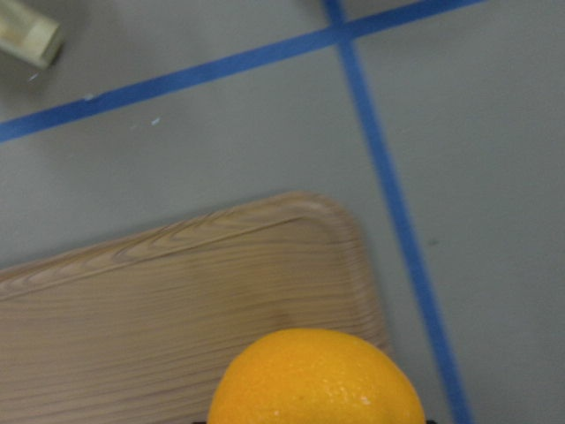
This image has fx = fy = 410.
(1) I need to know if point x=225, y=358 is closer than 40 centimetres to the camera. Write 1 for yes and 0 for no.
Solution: 1
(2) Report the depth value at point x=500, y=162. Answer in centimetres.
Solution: The camera is 23.2 centimetres from point x=500, y=162.
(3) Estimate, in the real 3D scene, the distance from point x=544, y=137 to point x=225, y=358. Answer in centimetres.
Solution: The distance is about 21.7 centimetres.
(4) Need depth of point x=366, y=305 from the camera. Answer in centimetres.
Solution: 22.2 centimetres.
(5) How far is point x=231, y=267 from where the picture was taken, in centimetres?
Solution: Maybe 22.0 centimetres.
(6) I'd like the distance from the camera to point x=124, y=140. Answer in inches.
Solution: I'd say 8.9 inches.
